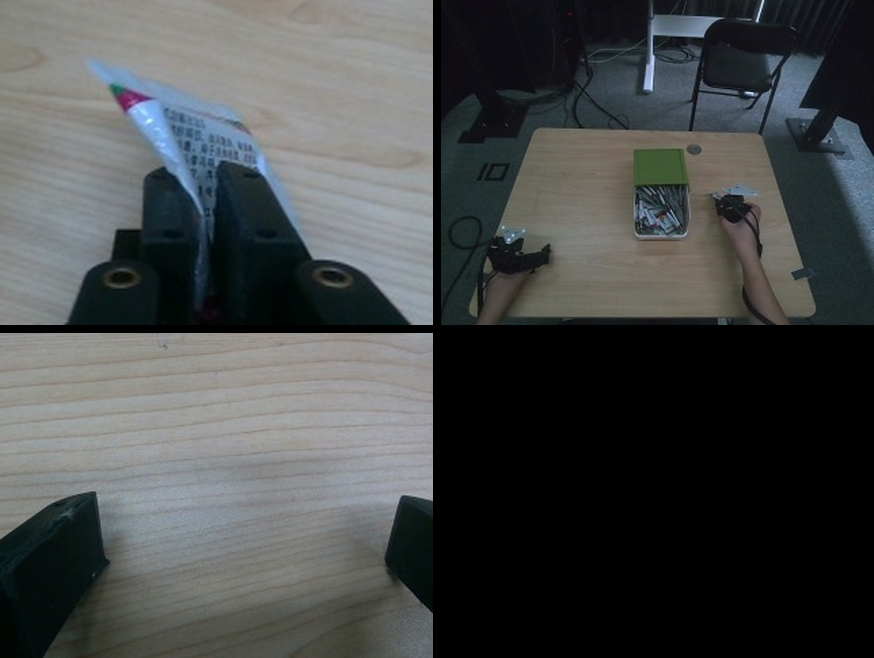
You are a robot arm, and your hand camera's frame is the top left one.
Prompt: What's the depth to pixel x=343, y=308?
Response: 6.7 centimetres

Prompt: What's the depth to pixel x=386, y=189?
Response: 15.6 centimetres

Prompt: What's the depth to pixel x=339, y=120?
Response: 16.9 centimetres

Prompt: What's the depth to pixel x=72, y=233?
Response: 13.0 centimetres

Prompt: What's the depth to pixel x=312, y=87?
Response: 17.6 centimetres

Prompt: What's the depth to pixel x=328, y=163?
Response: 15.8 centimetres

